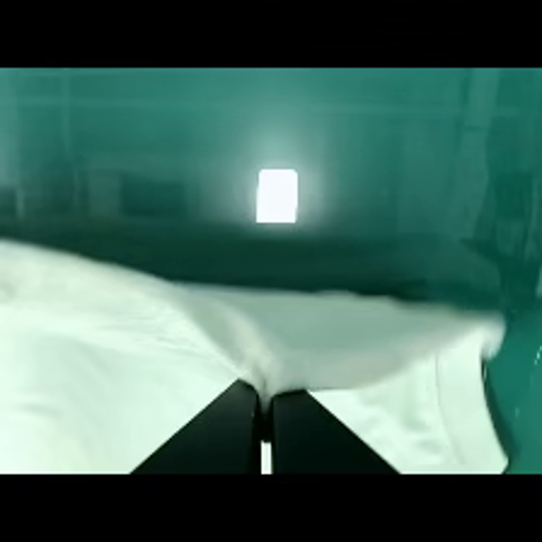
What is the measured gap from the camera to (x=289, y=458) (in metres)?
0.11

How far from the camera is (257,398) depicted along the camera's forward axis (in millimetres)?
145

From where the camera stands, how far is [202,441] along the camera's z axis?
0.382 feet

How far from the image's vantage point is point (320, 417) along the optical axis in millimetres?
128

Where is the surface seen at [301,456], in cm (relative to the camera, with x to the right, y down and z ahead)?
(1.3, 3.1, 11.0)

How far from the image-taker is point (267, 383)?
15.4 centimetres

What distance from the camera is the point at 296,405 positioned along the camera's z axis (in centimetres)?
13.5

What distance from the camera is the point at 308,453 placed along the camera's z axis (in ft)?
0.36

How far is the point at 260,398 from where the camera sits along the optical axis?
148 mm

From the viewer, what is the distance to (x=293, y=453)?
0.11m
